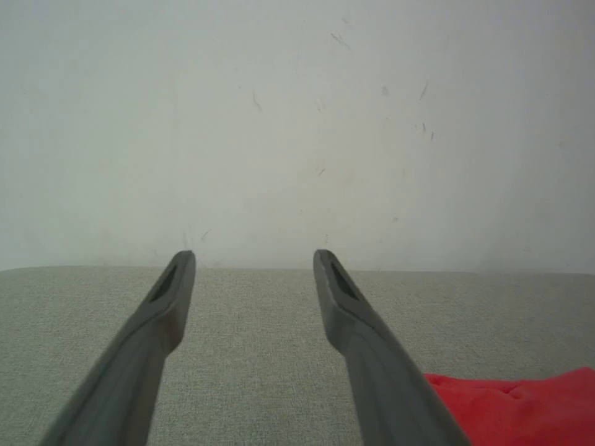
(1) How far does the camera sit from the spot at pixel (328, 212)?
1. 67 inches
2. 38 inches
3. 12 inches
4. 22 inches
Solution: 4. 22 inches
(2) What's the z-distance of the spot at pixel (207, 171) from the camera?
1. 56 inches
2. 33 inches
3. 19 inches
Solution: 3. 19 inches
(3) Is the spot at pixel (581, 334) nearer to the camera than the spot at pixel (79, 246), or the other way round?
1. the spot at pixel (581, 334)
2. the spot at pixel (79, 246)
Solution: 1. the spot at pixel (581, 334)
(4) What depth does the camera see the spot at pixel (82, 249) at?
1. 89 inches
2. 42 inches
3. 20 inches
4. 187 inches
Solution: 3. 20 inches
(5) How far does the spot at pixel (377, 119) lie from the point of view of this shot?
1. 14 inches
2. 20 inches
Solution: 2. 20 inches
